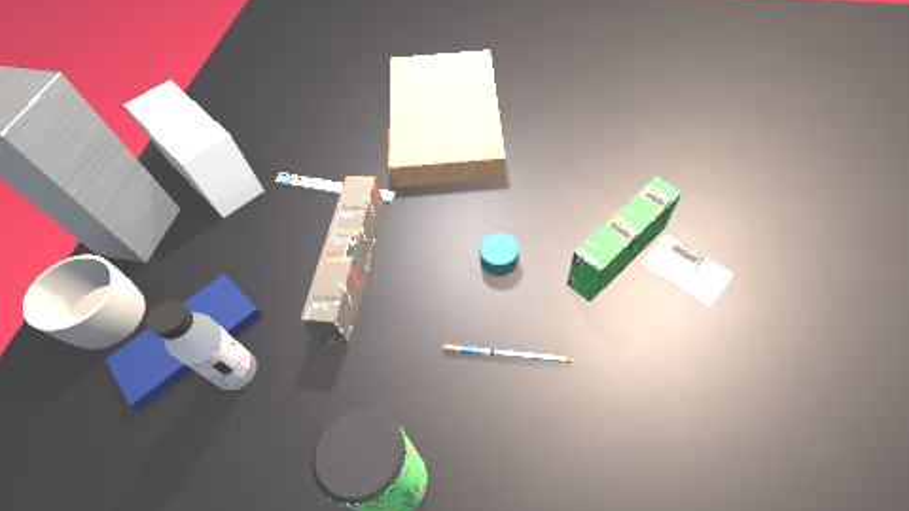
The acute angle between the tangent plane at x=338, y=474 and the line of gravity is 90 degrees.
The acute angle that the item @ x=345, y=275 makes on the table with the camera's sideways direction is 82 degrees.
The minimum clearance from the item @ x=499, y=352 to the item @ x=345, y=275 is 100mm.
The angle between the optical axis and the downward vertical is 35 degrees.
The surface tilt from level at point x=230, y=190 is 90 degrees.
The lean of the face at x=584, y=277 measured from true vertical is 0 degrees.
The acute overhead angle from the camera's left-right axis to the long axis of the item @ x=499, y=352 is 9 degrees.
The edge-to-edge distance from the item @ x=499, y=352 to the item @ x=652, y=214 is 71mm.
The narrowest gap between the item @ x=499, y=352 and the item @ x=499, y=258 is 90mm.
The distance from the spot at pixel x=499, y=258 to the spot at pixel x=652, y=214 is 165mm.
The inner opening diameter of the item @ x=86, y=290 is 79mm.
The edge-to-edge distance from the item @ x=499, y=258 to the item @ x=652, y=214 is 59mm.
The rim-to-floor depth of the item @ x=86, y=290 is 49mm.
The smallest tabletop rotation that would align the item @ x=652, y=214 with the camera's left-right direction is 43 degrees.
